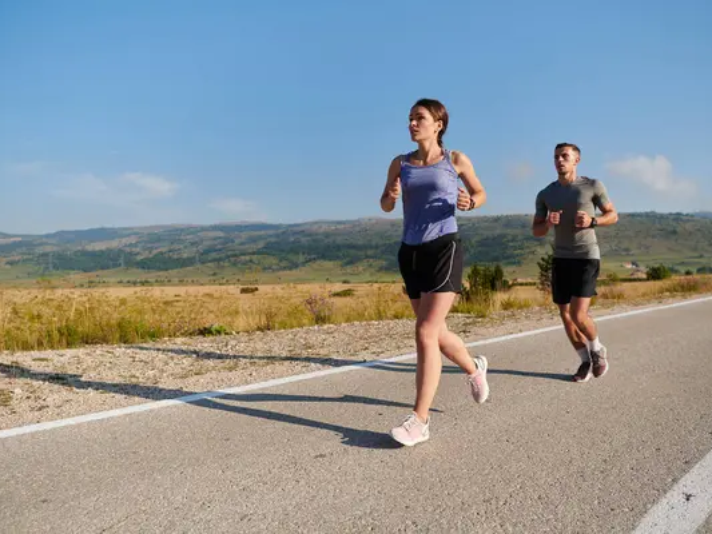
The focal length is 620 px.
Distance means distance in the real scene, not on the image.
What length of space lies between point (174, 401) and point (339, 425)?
56.5 inches

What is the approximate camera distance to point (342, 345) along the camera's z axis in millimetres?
8133

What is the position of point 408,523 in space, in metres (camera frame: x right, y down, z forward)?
(0.22, 1.09, 2.64)

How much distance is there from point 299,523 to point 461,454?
128cm

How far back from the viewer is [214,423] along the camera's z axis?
13.9 feet

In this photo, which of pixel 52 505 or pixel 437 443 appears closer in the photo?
pixel 52 505

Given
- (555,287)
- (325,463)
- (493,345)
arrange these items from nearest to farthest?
(325,463), (555,287), (493,345)

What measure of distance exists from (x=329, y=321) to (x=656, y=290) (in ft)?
49.6

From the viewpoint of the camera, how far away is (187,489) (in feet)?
10.0

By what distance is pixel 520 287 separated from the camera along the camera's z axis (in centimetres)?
4078

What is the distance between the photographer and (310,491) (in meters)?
3.01

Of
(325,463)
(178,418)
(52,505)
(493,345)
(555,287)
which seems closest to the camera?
(52,505)

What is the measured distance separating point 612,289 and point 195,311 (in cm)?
1446

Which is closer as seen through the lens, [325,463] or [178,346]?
[325,463]

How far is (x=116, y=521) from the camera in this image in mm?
2695

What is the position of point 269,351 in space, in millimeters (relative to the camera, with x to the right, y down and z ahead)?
(-1068, 1044, 7644)

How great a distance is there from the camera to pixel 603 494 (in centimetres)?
298

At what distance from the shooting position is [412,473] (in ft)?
10.8

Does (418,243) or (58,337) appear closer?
(418,243)

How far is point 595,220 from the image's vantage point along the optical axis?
558cm

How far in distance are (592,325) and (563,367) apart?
746 mm

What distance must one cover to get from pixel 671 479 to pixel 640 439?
734mm

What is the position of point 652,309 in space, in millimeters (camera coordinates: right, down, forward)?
(6218, 883, 13003)
